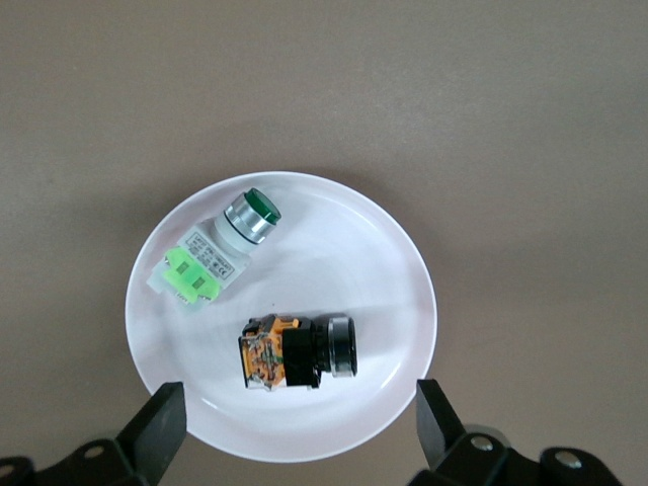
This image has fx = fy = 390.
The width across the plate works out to 18 centimeters.
